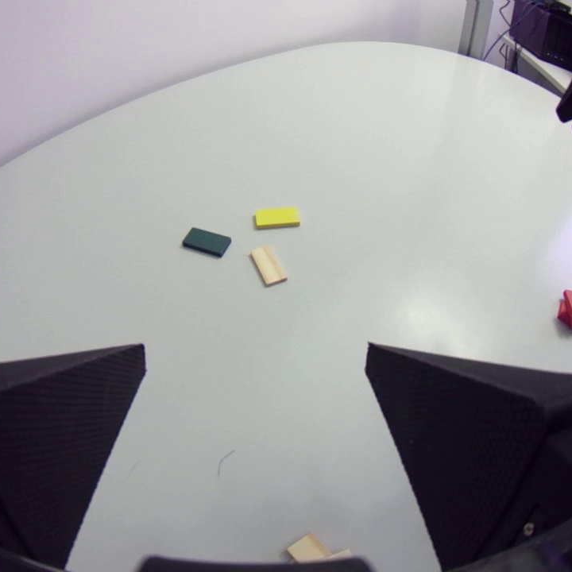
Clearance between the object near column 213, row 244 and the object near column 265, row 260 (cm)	2.4 centimeters
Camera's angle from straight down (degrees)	35 deg
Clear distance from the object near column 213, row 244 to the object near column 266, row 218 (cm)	3.2 centimeters
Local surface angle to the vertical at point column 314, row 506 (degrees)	90 deg
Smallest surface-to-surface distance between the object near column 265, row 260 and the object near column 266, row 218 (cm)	2.8 centimeters
